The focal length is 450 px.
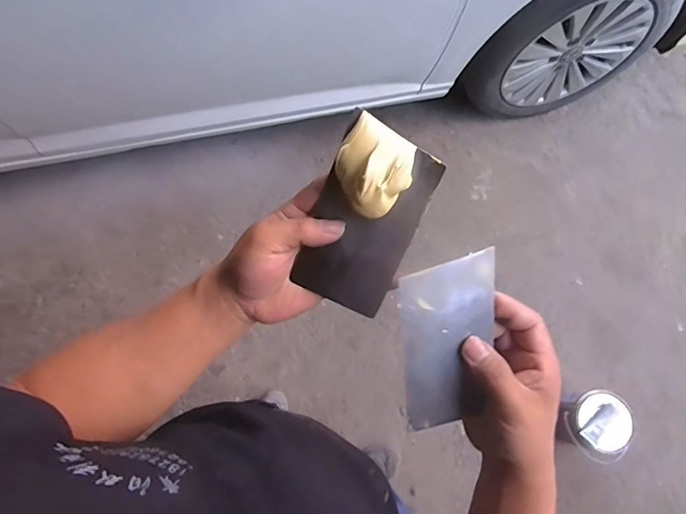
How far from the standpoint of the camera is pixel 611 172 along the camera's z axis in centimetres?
157.7

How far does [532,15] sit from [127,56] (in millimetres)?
1006

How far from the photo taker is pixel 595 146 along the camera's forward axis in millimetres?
1639

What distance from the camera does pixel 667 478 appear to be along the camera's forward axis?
1.323 m

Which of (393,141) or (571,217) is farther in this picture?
(571,217)

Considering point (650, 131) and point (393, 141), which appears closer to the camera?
point (393, 141)

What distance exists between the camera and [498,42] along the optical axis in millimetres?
1230

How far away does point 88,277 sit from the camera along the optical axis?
148.9 centimetres

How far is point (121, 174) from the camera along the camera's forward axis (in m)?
1.413

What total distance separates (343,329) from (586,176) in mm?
1010

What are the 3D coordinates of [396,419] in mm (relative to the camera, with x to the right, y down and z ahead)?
(160, 486, 1346)

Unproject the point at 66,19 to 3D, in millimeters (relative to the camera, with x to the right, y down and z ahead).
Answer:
(-552, -476, 903)

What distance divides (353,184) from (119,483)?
226 mm

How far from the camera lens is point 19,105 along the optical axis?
107.1 cm

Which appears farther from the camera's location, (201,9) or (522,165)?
(522,165)

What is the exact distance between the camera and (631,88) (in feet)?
5.612

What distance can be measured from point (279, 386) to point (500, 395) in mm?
1157

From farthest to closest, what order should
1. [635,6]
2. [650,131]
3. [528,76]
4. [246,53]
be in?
[650,131] → [528,76] → [635,6] → [246,53]

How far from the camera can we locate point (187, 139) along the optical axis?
4.586ft

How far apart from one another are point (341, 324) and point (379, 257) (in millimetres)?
1084

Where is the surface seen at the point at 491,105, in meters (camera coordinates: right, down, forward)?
(0.507, -0.520, 1.546)

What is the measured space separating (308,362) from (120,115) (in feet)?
2.865

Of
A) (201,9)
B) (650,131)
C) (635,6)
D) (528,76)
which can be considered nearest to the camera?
(201,9)
